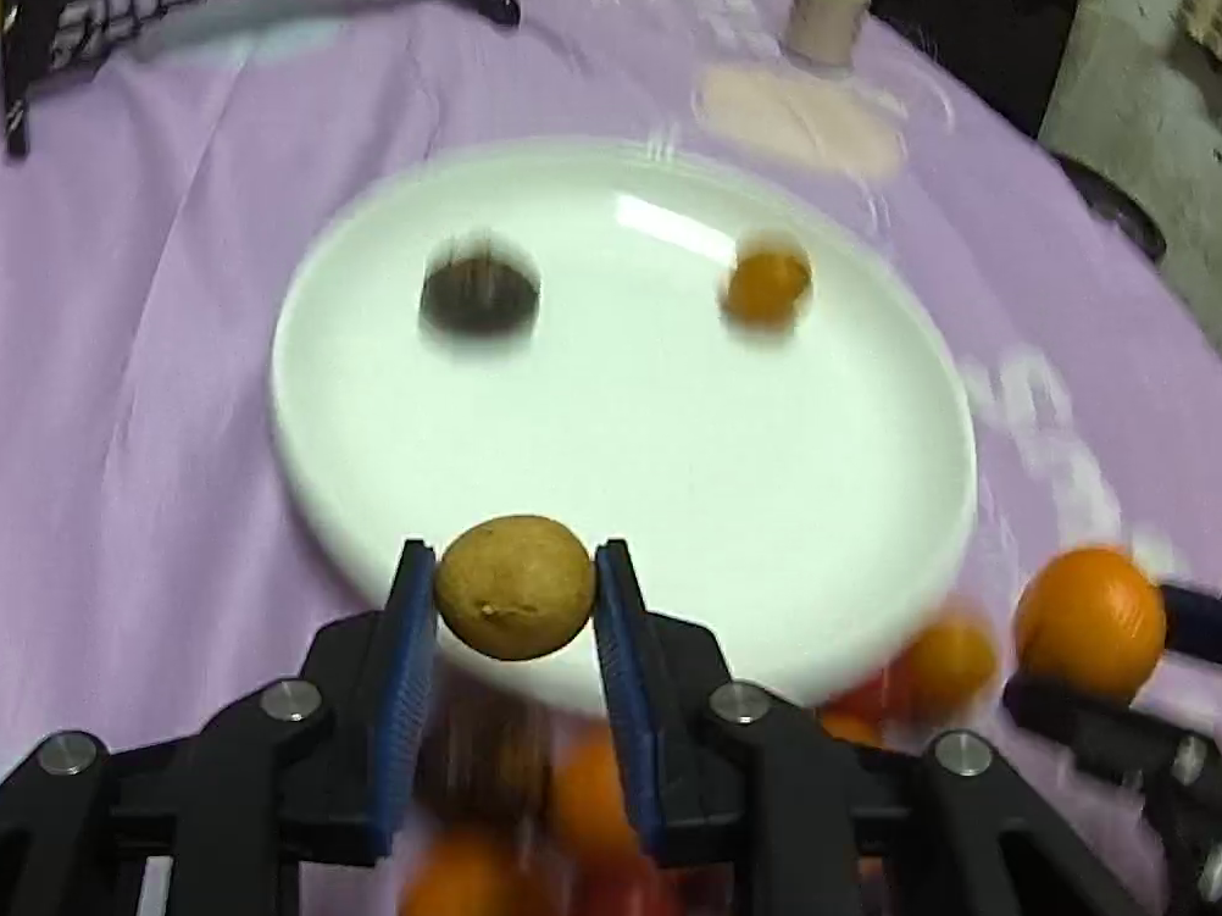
If the photo is rotated 90 degrees clockwise, which ends up farther left: the dark brown fruit at (x=482, y=298) or the small tan-yellow fruit at (x=515, y=587)?
=> The small tan-yellow fruit.
If the camera were centred on the small tan-yellow fruit at (x=515, y=587) and should pan to centre the small orange fruit at (x=768, y=288), which pan direction would be an error, right or left?
=> Left.
Suppose the small orange fruit at (x=768, y=288) and the small tan-yellow fruit at (x=515, y=587) swapped spots. In the image, which side of the small orange fruit at (x=768, y=288) would the small tan-yellow fruit at (x=515, y=587) then be on: right or left?
=> Right.
Sliding a ruler held flat across the picture from its top edge downward, which of the small orange fruit at (x=768, y=288) or the small tan-yellow fruit at (x=515, y=587) does the ruler reach first?
=> The small orange fruit.
Subtracting the camera distance of the small orange fruit at (x=768, y=288) from that of the small tan-yellow fruit at (x=515, y=587), is the result negative or positive?
=> Negative.
Suppose a lens blur is added that grows stronger with distance from the camera. Which of the small orange fruit at (x=768, y=288) or the small tan-yellow fruit at (x=515, y=587) would be less blurred?
=> The small tan-yellow fruit.
